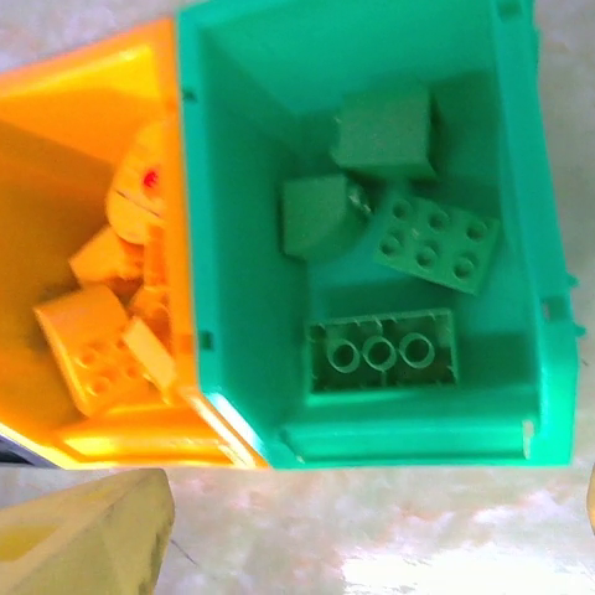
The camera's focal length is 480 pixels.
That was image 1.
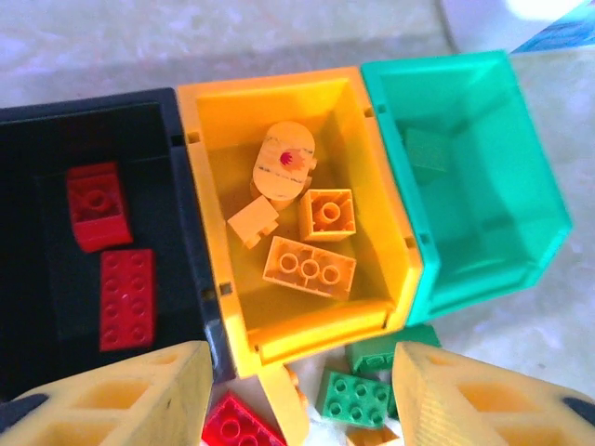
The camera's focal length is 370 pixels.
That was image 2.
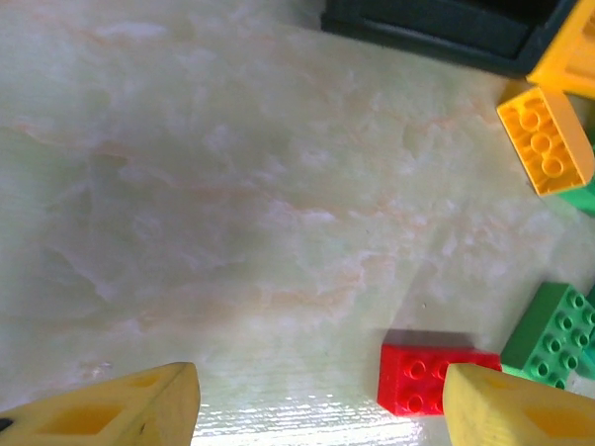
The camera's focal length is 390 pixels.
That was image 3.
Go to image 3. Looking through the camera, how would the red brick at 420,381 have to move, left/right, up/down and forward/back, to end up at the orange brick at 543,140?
Right by 8.7cm, up by 13.1cm, forward by 4.3cm.
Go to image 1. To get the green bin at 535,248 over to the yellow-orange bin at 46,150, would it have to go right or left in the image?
Left.
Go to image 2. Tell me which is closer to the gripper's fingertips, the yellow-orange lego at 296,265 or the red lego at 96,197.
The yellow-orange lego.
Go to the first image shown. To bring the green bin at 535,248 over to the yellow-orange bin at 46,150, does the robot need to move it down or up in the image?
Up.
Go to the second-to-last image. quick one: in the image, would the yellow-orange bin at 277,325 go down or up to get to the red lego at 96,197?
Up.
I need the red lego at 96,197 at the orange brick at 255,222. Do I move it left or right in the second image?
Right.
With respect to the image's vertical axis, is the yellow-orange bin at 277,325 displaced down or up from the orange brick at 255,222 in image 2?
Down.
